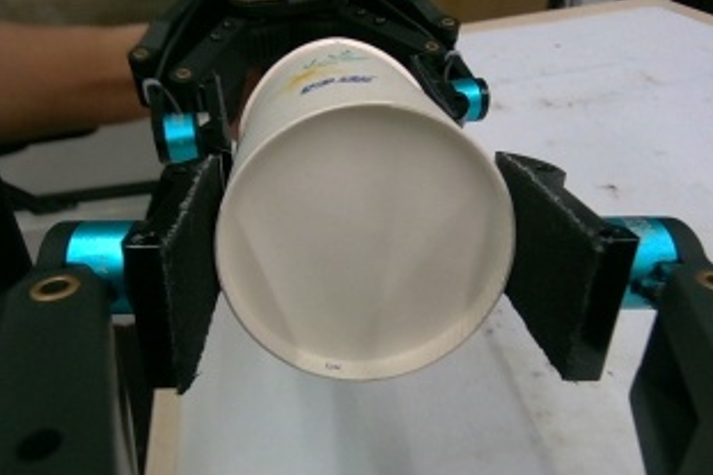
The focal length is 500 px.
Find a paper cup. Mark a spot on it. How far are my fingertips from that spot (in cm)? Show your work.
Where the fingertips would meet: at (357, 249), depth ≈ 11.2 cm
Paper cup: at (367, 216), depth ≈ 8.3 cm
Forward = object depth - fingertip depth = 8.3 - 11.2 = -2.9 cm
Right of the fingertips ≈ -0.1 cm
Down from the fingertips ≈ -0.7 cm
Straight-line distance = sqrt(forward^2 + right^2 + down^2) = sqrt((-2.9)^2 + (-0.1)^2 + (-0.7)^2) = 3.0 cm
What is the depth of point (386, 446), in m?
0.19
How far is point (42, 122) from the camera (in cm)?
33.6
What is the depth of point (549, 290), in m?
0.08
